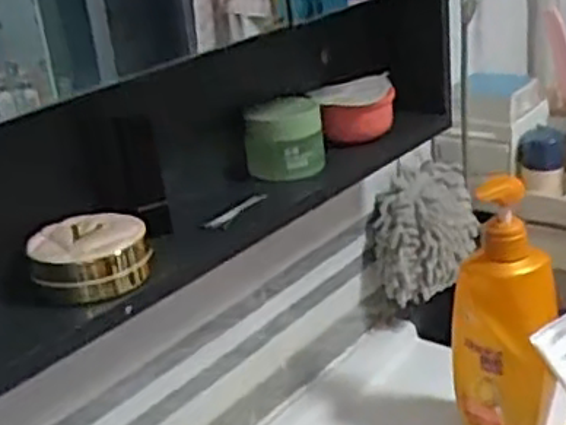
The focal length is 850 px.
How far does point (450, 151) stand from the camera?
36.85 inches

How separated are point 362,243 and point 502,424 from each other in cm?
24.2

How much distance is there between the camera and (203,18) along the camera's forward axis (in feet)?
7.472

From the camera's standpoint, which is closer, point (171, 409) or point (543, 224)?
point (171, 409)

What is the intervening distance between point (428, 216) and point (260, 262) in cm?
22.1

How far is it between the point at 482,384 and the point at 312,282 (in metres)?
0.191

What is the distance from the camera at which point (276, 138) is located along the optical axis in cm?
65.5

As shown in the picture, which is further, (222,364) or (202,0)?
(202,0)

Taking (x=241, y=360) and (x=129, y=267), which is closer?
(x=129, y=267)

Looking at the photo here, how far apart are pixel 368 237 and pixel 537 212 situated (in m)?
0.191

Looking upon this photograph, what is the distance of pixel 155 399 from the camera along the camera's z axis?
694 millimetres

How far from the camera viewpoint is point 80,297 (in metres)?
0.513

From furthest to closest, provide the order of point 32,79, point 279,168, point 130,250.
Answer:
point 32,79
point 279,168
point 130,250

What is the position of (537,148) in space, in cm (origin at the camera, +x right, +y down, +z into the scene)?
(27.6, -7.0, 90.8)

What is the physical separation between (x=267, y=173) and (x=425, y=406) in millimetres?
347

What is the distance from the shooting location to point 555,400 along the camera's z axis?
0.745 m

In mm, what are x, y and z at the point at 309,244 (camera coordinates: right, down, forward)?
(26, 31, 812)

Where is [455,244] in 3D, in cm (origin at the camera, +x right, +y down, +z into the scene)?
(18.8, 3.5, 91.4)

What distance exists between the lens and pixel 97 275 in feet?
1.688

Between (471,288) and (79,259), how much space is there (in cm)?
34.9

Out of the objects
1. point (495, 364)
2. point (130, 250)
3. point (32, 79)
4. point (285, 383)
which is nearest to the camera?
point (130, 250)

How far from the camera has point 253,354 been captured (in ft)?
2.575

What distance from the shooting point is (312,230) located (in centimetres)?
80.9
